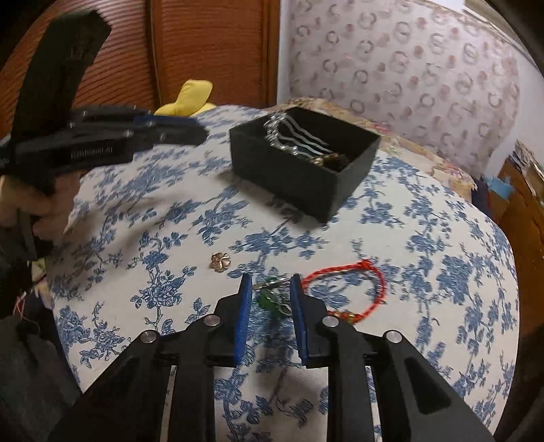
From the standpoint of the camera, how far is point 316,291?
0.487 ft

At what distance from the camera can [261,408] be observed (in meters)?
0.093

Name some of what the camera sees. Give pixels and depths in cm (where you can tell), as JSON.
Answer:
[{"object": "small gold clover charm", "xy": [220, 262], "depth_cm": 15.8}, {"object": "red cord bracelet", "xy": [357, 282]}]

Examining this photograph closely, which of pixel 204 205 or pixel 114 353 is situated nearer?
pixel 114 353

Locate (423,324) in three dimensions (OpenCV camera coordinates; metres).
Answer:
(0.124, 0.077, 0.123)

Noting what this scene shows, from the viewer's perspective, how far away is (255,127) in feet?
0.734

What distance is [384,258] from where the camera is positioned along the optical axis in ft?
0.547

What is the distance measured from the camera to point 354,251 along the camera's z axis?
6.75 inches

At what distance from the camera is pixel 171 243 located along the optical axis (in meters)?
0.173

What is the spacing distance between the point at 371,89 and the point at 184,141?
204.2 cm

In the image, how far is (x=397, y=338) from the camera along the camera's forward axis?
62mm

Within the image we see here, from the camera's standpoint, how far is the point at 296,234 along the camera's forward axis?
183 millimetres

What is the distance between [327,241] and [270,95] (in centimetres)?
140.2

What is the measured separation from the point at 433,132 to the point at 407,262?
1991 mm

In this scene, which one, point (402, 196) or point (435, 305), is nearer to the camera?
point (435, 305)

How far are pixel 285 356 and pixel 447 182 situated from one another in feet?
3.771

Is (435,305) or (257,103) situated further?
(257,103)

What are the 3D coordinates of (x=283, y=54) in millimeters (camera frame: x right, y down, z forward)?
(134, -1818, 1608)
